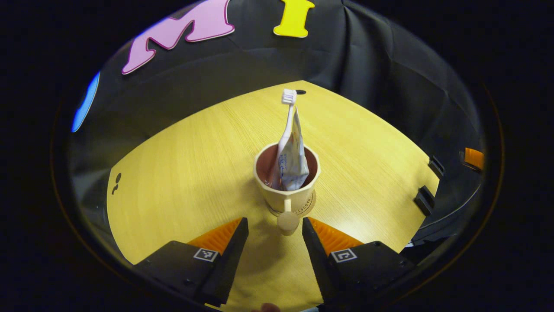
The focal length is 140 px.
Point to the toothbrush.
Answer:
(289, 126)

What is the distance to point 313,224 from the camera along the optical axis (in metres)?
0.12

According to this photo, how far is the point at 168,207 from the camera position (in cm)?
21.0

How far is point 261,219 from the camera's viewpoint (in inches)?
8.06

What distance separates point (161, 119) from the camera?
1.171 feet

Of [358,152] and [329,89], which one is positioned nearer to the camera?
[358,152]

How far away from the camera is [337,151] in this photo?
28.2 centimetres

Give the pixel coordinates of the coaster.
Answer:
[308,203]

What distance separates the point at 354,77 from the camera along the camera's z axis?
1.764 ft

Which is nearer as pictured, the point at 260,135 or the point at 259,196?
the point at 259,196

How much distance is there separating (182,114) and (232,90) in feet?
0.71

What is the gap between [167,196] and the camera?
8.93 inches

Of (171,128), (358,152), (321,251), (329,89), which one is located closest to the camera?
(321,251)

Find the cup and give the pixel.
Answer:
[286, 190]

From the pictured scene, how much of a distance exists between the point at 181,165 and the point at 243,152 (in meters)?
0.16

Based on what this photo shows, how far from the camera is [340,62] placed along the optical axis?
519 millimetres

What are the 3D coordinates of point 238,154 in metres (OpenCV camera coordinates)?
(-0.084, -0.013, 0.295)

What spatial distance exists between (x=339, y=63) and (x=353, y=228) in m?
0.84

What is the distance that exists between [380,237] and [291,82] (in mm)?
688

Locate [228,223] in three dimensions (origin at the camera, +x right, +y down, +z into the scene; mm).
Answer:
(-49, 74, 121)
